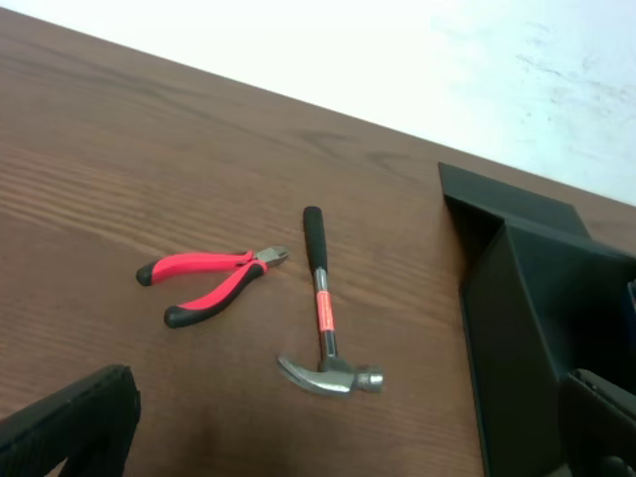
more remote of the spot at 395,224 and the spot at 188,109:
the spot at 188,109
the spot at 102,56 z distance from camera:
539 millimetres
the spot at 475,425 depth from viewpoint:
274 millimetres
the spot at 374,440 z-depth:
251 millimetres
